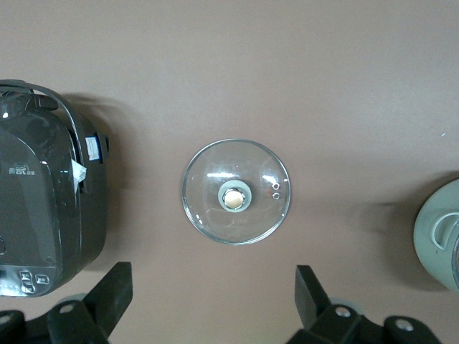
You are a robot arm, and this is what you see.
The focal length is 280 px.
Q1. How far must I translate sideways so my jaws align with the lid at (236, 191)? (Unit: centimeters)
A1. Right: 1.9 centimeters

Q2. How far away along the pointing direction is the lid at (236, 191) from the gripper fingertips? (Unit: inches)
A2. 15.6 inches

